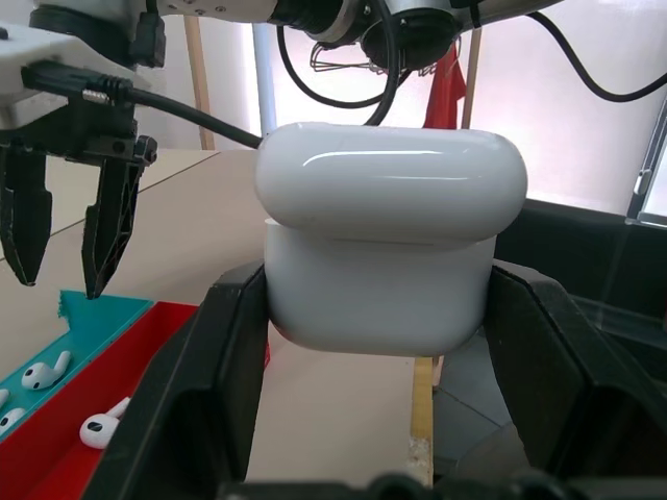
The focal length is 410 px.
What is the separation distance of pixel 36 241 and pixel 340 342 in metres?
0.208

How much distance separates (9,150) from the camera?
0.601ft

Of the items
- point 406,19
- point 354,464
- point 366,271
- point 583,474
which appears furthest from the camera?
point 406,19

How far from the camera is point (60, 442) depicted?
0.189 metres

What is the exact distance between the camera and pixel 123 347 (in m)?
0.227

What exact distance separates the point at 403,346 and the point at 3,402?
0.781 feet

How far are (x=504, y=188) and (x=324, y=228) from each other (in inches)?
1.29

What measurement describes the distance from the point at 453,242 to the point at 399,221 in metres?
0.013

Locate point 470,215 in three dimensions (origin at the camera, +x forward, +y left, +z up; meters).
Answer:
(0.072, -0.024, 0.006)

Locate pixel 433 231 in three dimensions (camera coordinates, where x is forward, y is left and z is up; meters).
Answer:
(0.076, -0.018, 0.004)

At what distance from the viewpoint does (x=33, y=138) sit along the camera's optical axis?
0.182 m

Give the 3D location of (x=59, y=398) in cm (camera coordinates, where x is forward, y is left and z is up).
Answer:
(18.9, 12.8, -7.0)

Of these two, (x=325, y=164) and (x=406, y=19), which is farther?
(x=406, y=19)

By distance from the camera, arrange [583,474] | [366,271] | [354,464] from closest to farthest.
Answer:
[583,474]
[366,271]
[354,464]

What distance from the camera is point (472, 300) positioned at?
8.7 cm

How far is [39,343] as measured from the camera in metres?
0.265

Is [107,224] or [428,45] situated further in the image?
[428,45]

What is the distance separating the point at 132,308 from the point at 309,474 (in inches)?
5.87

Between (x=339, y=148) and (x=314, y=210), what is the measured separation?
1.2 centimetres

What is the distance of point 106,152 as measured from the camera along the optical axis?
7.73 inches

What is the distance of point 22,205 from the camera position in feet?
0.658

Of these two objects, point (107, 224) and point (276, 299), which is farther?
point (107, 224)

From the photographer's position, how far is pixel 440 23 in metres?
0.285
